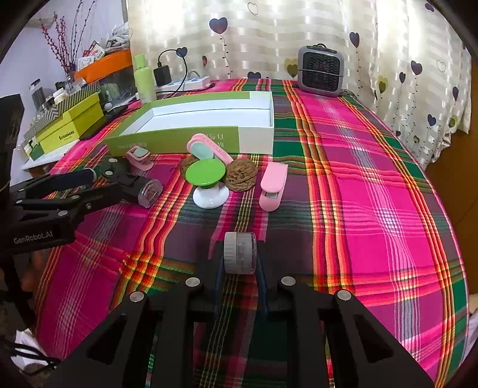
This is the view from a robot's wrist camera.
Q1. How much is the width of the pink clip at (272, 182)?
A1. 18 mm

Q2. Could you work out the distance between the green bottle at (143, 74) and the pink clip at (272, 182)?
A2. 462 mm

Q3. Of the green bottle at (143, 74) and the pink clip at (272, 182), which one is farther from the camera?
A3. The green bottle

